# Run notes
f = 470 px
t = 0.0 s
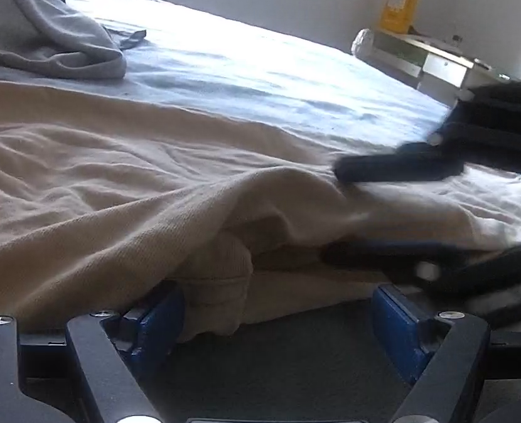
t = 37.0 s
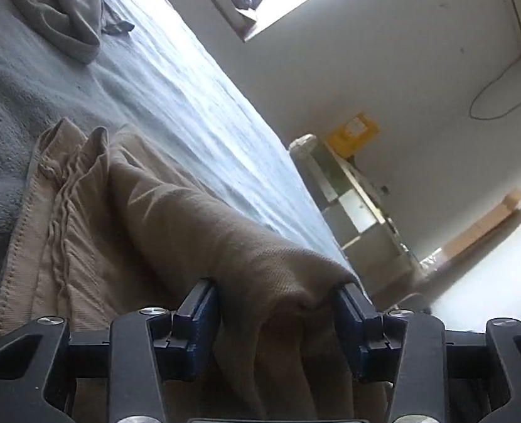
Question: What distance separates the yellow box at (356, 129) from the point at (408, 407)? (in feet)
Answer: 8.0

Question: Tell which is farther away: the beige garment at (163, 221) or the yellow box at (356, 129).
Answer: yellow box

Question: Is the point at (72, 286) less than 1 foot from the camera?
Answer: yes

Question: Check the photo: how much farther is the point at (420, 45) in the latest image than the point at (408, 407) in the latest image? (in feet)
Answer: 7.5

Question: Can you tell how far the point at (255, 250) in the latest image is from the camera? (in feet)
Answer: 0.5

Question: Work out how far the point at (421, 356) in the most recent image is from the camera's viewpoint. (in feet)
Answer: 0.3

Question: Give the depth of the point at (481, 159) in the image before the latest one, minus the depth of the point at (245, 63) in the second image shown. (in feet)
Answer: -6.8

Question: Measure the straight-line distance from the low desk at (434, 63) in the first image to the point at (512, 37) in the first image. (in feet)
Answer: 1.7

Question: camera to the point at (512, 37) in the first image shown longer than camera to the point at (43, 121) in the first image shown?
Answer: yes

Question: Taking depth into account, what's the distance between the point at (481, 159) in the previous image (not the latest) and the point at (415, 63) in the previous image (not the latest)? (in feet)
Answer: 7.0

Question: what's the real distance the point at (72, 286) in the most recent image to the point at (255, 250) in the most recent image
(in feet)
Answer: 0.2

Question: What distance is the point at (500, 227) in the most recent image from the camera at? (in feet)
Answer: 6.9

